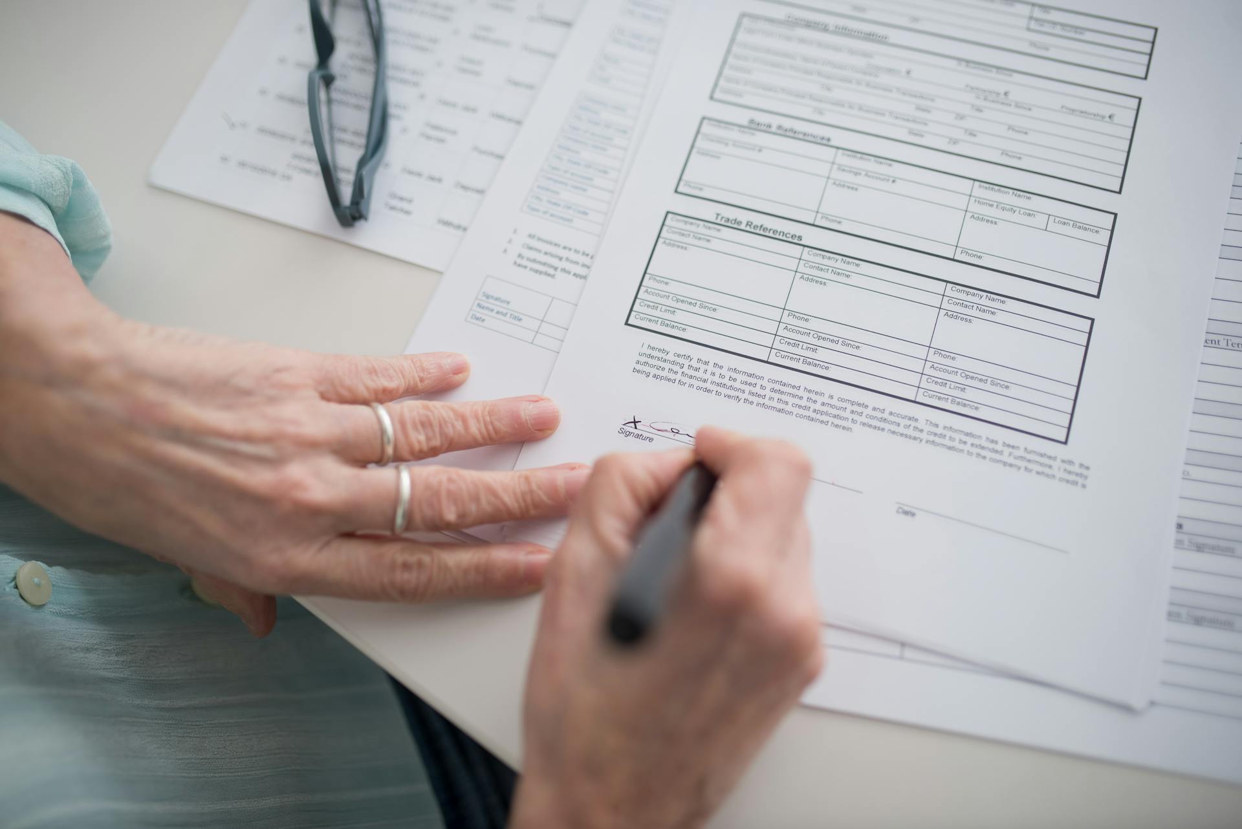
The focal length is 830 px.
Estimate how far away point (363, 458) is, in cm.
34.3
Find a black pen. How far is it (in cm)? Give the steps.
Pixel: (658, 557)
Edges: (618, 643), (703, 465)
Size in pixels = sqrt((703 - 618)**2 + (643 - 465)**2) = 197 px
Real size ~ 5.6 cm
Distance = focal length * real size / size in pixels = 830 * 5.6 / 197 = 23.6 cm
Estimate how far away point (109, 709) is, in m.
0.35
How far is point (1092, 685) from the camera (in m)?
0.31
